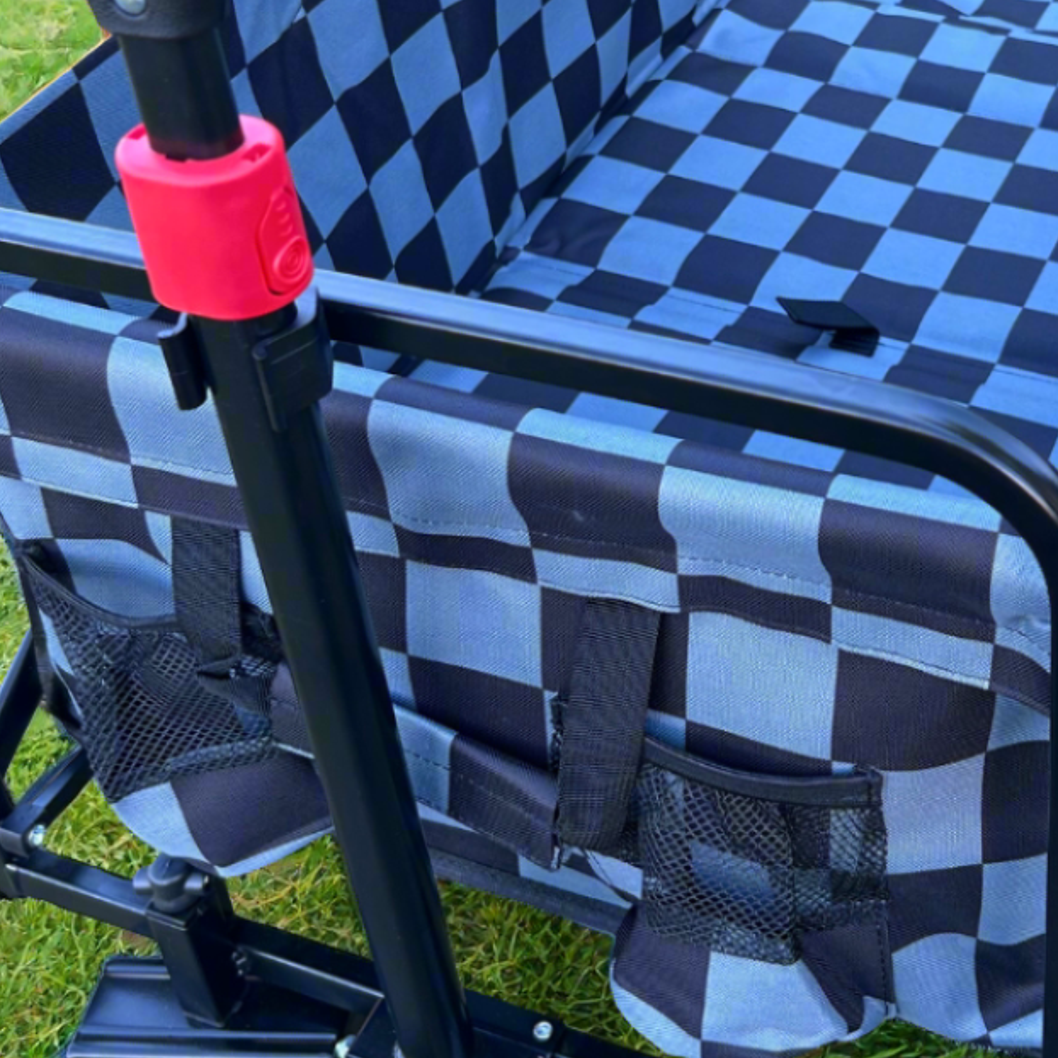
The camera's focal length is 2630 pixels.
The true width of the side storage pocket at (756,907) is 12.3 cm.
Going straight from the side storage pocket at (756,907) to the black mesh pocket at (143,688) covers 27.8 cm.
